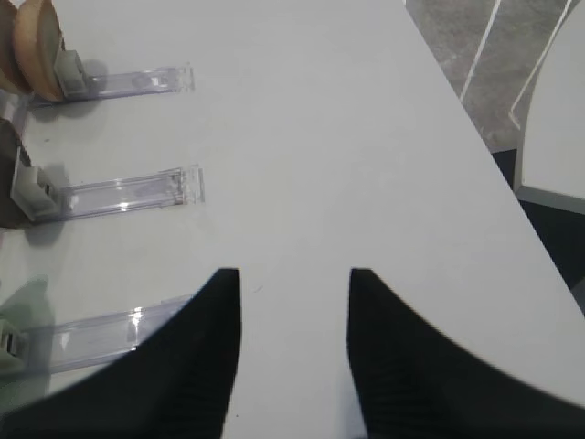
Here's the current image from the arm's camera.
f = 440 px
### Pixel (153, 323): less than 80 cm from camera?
yes

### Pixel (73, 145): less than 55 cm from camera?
yes

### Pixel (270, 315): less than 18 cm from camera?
no

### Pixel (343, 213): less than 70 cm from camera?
yes

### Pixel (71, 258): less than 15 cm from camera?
no

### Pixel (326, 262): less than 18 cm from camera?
no

